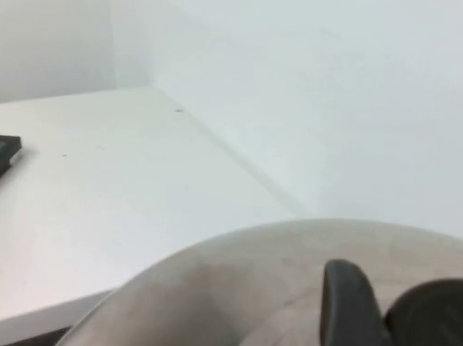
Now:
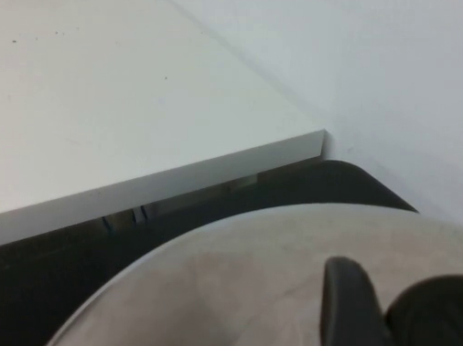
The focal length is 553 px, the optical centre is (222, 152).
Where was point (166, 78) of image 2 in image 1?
[187, 187]
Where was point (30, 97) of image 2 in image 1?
[79, 205]
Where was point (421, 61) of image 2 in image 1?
[381, 186]
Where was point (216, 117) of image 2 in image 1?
[227, 221]
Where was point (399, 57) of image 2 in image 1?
[366, 181]
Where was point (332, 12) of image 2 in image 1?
[317, 142]
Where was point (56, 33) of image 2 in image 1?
[97, 147]
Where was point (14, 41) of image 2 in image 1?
[64, 155]
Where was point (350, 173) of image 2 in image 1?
hidden
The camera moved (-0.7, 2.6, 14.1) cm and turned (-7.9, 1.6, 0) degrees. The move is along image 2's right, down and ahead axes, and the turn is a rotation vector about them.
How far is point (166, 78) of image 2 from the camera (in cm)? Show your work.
In image 1: (187, 187)
Lens distortion: small
With the camera's turn undone = (187, 187) rotated by (7.9, -1.6, 0) degrees = (171, 111)
Parallax in y = 111 - 78 = 33 px
Pixels from centre = 111 - 152 = -41 px
Depth = (focal length * move down - pixels from centre * move ahead) / parallax = (553 * 2.6 - (-41) * 14.1) / 33 = (1437.8 - (-578.1)) / 33 = 2015.9 / 33 = 61.1 cm
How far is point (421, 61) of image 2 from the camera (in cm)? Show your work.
In image 1: (381, 186)
Lens distortion: small
With the camera's turn undone = (381, 186) rotated by (7.9, -1.6, 0) degrees = (365, 110)
Parallax in x = 365 - 421 = -56 px
Pixels from centre = 365 - 222 = 143 px
Depth = (focal length * move right - pixels from centre * move ahead) / parallax = (553 * (-0.7) - 143 * 14.1) / (-56) = (-387.1 - 2016.3) / (-56) = -2403.4 / (-56) = 42.9 cm
